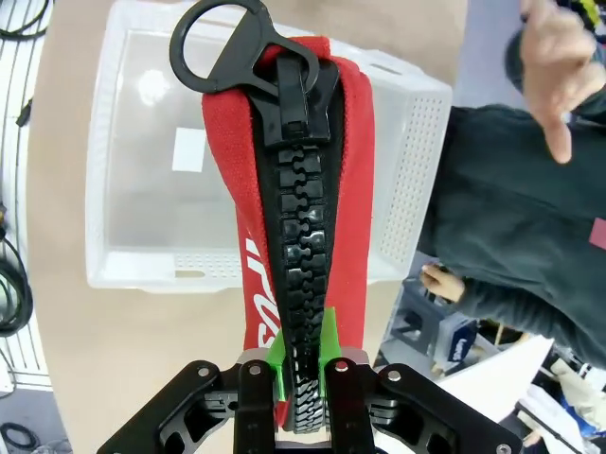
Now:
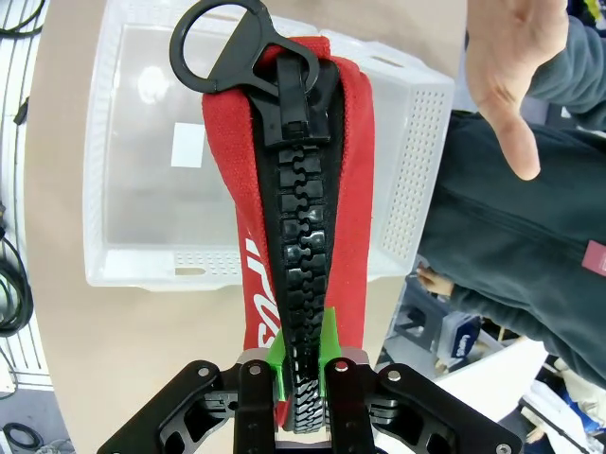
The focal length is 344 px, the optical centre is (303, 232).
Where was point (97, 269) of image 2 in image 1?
[97, 270]
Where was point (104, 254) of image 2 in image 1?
[105, 256]
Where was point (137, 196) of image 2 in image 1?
[139, 199]
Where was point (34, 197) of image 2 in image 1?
[36, 198]
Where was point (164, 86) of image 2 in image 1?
[165, 89]
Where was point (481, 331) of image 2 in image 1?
[478, 335]
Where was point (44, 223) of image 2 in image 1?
[45, 225]
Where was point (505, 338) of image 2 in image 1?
[501, 342]
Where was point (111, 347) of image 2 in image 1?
[110, 348]
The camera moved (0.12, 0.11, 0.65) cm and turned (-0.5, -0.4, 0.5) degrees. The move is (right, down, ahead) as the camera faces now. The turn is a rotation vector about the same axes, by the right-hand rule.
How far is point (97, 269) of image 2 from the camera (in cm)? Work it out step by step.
In image 1: (97, 270)
Lens distortion: too large to triangulate
Depth ~ 31.5 cm
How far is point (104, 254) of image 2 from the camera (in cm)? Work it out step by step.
In image 1: (105, 256)
Lens distortion: too large to triangulate
Depth ~ 34.8 cm
